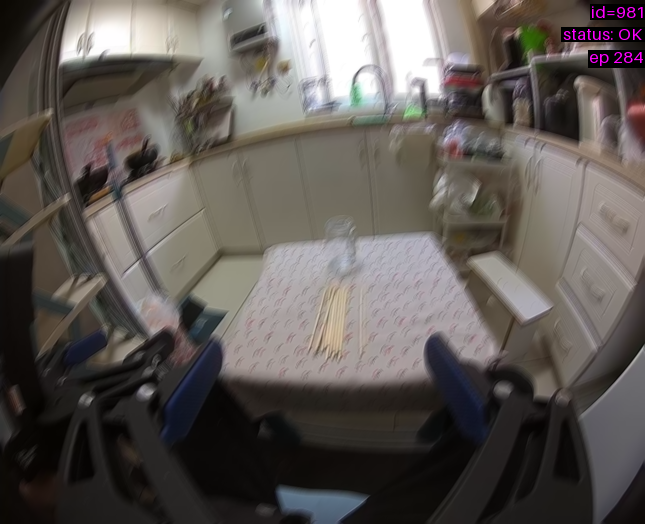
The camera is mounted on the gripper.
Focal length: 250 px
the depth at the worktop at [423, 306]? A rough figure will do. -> 0.49 meters
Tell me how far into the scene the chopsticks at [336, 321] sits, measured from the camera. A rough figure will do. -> 0.50 meters
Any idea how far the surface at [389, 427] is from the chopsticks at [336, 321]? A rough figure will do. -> 0.46 meters
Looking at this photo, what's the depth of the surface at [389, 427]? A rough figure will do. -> 0.66 meters
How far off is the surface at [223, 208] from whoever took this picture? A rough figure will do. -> 1.55 meters
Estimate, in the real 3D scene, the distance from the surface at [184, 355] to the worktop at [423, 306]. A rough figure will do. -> 0.90 meters
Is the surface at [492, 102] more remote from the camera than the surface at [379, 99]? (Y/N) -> N
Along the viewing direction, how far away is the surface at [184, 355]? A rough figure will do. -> 0.85 meters
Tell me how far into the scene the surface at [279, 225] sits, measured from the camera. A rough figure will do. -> 1.55 meters
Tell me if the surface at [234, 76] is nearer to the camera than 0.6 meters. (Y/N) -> N
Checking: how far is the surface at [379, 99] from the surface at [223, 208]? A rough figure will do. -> 1.38 meters
